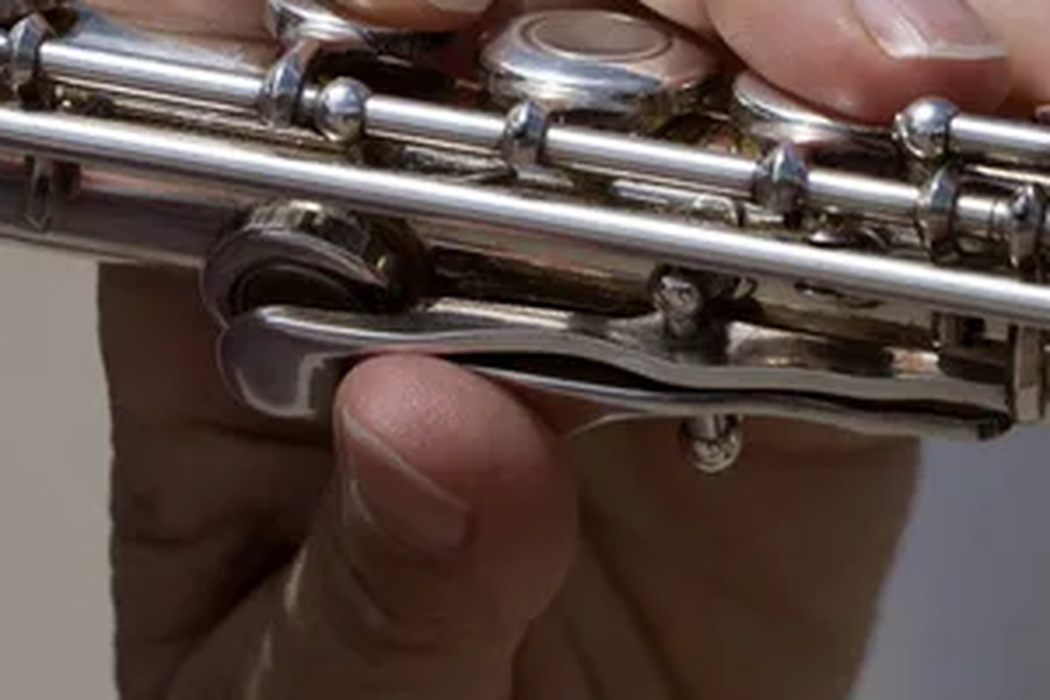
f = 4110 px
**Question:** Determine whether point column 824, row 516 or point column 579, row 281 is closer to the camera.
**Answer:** point column 579, row 281

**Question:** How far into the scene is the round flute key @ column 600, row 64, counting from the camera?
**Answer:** 29.1 centimeters

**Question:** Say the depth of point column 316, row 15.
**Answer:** 30.2 centimeters

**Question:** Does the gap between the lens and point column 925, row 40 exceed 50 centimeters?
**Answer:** no

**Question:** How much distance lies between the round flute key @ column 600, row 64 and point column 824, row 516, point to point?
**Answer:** 8.0 centimeters

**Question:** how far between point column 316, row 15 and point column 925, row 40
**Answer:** 4.6 centimeters

